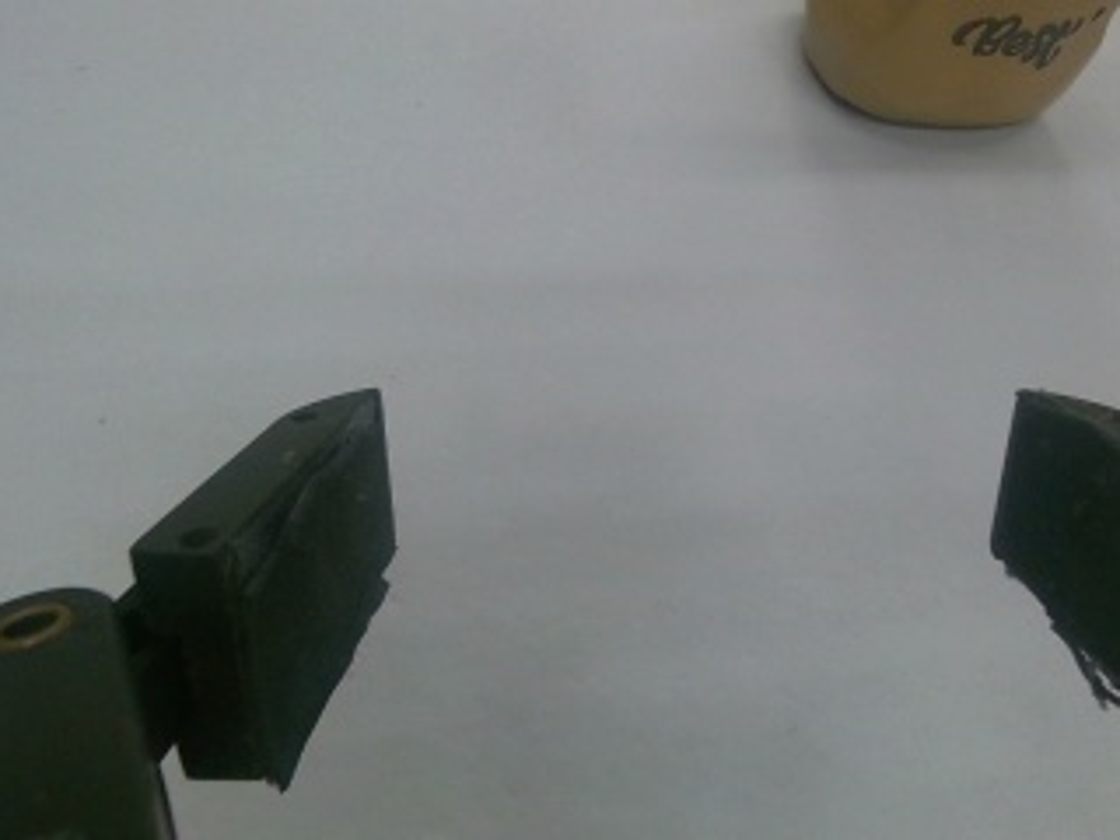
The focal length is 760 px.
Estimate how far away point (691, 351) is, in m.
0.173
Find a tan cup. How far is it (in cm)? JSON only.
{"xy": [932, 61], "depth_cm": 20.2}
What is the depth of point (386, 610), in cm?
13.5
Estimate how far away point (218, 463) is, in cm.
14.4
